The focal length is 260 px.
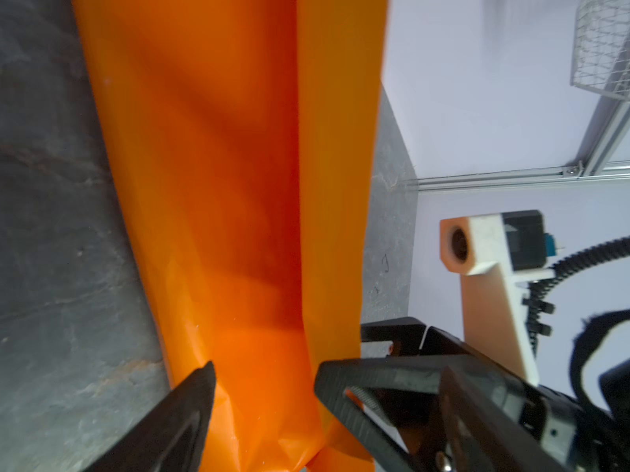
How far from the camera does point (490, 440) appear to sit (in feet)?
0.217

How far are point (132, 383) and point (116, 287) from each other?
0.172 feet

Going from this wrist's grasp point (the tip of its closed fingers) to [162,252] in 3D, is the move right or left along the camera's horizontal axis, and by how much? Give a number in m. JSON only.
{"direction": "left", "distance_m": 0.085}

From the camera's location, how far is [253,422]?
0.639 feet

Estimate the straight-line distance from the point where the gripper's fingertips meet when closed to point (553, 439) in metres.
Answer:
0.099

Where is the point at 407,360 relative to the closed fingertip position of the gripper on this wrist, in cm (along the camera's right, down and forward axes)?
(4.4, 0.6, 3.3)

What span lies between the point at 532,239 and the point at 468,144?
0.609 meters

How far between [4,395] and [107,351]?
0.035 meters

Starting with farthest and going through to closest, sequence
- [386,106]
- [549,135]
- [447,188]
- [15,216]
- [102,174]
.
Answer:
[447,188] > [549,135] > [386,106] > [102,174] > [15,216]

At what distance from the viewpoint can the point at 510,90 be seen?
0.498 m

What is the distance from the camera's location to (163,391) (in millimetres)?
167

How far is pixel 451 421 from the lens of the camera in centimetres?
8.6

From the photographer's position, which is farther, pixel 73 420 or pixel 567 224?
pixel 567 224

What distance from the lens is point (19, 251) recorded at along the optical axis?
0.115 meters

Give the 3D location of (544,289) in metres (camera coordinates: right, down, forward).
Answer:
(0.134, 0.029, 0.153)

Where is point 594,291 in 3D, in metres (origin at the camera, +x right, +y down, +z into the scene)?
(0.629, 0.117, 0.585)

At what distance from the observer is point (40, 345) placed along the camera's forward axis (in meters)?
0.121

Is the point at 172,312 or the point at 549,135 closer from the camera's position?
the point at 172,312

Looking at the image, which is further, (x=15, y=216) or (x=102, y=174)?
(x=102, y=174)

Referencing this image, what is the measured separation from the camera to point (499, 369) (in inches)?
4.99

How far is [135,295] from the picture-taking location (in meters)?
0.152

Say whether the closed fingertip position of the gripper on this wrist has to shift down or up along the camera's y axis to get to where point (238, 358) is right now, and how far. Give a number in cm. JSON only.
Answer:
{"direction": "down", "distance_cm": 3.0}

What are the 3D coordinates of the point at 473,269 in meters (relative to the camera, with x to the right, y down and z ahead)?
(0.088, 0.017, 0.145)

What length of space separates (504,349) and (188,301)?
0.178 m

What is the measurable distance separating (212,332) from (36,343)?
7.9 cm

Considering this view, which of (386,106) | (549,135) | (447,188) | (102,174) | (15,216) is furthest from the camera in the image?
(447,188)

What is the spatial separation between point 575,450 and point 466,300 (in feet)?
0.259
